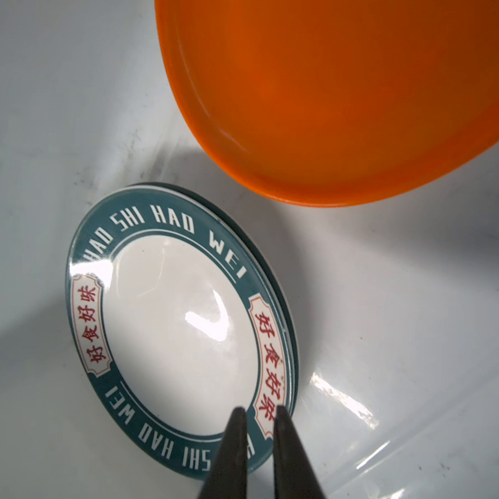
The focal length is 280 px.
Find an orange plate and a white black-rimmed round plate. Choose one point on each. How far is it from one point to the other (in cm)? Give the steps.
Orange plate: at (338, 101), depth ≈ 9.9 cm
White black-rimmed round plate: at (180, 317), depth ≈ 19.2 cm
Offset in the image plane ≈ 12.0 cm
Depth offset = 19.2 − 9.9 = 9.3 cm
Distance = √(offset in the image plane² + depth offset²) = √(12.0² + 9.3²) = 15.2 cm
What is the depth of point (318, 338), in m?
0.15
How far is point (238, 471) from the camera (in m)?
0.07
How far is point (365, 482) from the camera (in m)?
0.15
